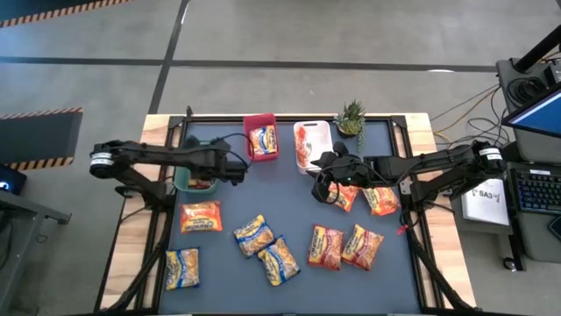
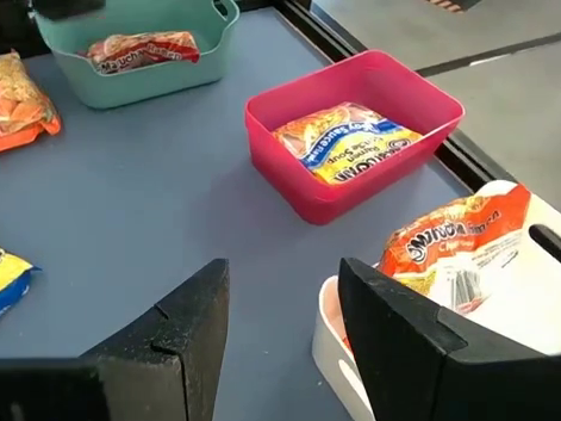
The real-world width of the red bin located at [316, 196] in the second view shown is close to 133 mm.
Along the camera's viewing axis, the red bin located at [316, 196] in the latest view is 322 mm out.
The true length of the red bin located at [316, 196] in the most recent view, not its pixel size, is 193 mm.
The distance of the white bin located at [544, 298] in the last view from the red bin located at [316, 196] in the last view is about 190 mm.
